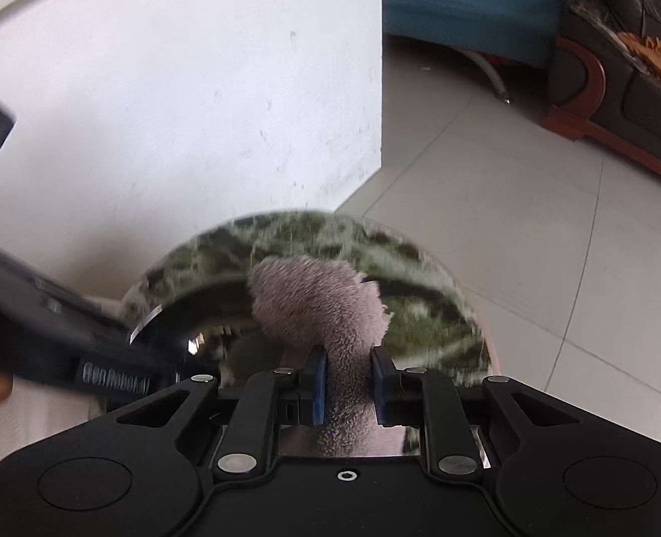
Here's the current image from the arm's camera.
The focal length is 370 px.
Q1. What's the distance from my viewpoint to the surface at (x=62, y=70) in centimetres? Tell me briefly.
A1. Roughly 30.6 cm.

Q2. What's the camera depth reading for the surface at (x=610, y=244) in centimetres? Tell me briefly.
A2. Depth: 86.5 cm.

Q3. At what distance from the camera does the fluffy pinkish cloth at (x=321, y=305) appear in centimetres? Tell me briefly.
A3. Maybe 14.5 cm.

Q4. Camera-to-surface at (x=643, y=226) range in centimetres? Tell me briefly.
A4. Looks like 89.4 cm.

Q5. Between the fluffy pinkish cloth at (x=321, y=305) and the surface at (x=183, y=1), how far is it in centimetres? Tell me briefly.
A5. Roughly 48.5 cm in a straight line.

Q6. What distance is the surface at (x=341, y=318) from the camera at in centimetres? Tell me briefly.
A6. 14.1 cm, roughly.

